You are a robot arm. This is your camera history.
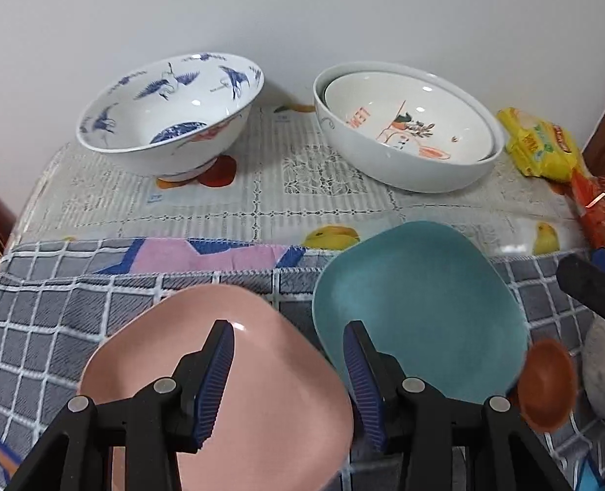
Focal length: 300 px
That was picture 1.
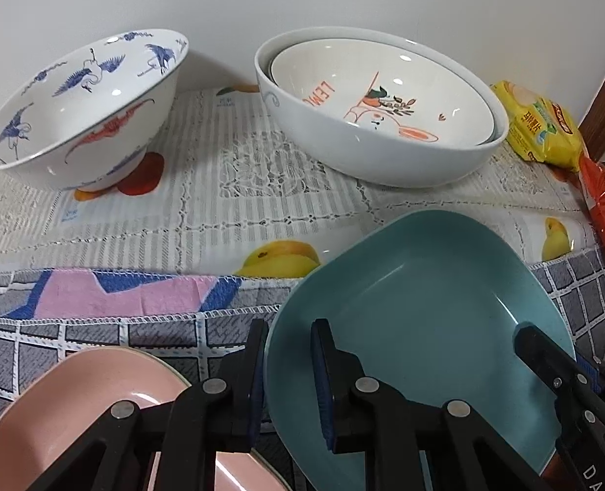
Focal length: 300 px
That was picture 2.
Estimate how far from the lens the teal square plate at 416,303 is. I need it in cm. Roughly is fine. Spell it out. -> Fourteen centimetres.
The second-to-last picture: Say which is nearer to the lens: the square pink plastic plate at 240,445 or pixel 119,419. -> Pixel 119,419.
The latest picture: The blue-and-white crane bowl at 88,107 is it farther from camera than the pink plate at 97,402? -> Yes.
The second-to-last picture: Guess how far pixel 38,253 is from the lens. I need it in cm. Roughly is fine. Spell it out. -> Twenty-two centimetres.
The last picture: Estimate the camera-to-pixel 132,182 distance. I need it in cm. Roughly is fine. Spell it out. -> Twenty centimetres.
